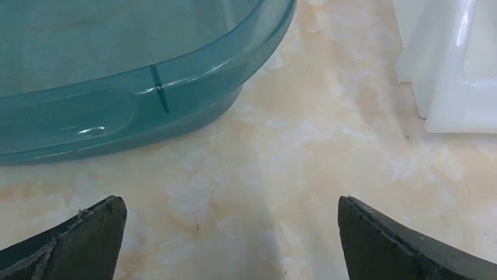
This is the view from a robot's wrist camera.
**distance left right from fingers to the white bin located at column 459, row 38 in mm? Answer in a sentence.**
I need to move sideways to line up with the white bin located at column 459, row 38, and the move is 110 mm right.

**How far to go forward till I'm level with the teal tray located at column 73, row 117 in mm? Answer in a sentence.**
Along the gripper's pointing direction, the teal tray located at column 73, row 117 lies ahead of the fingertips by 28 mm.

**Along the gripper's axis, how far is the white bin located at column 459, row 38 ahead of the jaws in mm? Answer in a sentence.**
Ignoring sideways offset, the white bin located at column 459, row 38 is ahead of the fingertips along the tool axis by 76 mm.

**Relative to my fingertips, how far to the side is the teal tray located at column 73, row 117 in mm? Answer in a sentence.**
For the fingers to line up with the teal tray located at column 73, row 117, the hand should shift 63 mm left.

